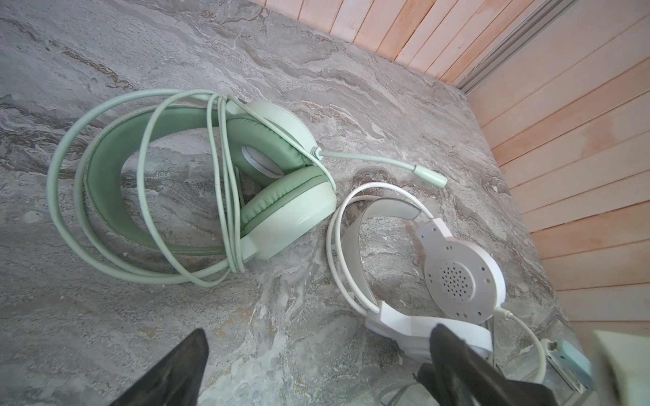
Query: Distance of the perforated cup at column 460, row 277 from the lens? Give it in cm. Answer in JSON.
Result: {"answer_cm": 29.3}
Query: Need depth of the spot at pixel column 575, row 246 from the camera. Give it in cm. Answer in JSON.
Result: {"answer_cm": 53.1}
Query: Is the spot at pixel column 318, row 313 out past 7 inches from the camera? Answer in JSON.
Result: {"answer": true}
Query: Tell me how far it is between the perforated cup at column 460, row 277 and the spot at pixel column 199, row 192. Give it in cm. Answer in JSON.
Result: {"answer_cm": 33.2}
